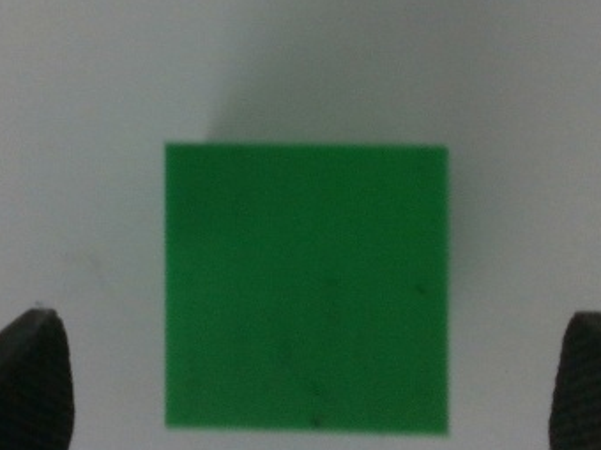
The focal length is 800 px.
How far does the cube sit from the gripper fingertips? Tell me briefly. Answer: Distance is 1.9 cm.
